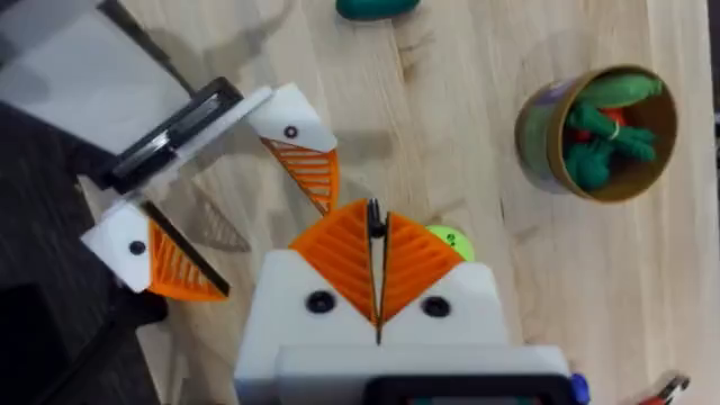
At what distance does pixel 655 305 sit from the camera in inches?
22.83

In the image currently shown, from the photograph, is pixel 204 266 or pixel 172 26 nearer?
pixel 204 266

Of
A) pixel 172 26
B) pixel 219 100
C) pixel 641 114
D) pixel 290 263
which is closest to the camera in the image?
pixel 290 263

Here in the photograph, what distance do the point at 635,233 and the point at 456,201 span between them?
263 mm

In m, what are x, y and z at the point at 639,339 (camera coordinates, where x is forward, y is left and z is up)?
(0.584, -0.390, -0.203)

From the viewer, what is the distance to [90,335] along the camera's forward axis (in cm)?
126.0

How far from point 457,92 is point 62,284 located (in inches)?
51.59

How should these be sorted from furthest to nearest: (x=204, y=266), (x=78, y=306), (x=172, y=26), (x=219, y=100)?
1. (x=78, y=306)
2. (x=172, y=26)
3. (x=204, y=266)
4. (x=219, y=100)

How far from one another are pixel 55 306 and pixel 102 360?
115.0 cm

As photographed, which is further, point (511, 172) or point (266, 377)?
point (511, 172)

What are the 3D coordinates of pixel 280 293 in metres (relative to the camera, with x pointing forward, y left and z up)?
(0.145, 0.030, -0.034)

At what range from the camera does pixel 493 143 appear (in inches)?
19.57

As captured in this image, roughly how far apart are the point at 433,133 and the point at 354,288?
0.358 metres

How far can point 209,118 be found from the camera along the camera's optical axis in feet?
0.829

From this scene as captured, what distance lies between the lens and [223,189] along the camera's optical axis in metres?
0.450

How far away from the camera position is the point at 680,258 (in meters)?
0.575

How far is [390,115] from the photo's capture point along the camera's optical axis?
1.540 ft

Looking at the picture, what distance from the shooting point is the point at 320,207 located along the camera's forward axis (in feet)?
1.010

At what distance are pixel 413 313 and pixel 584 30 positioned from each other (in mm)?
501

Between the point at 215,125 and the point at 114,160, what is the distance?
0.063m

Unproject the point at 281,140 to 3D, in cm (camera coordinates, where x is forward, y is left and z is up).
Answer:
(27.7, 5.6, 3.8)

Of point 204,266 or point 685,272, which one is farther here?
point 685,272

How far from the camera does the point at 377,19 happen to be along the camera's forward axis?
449 mm
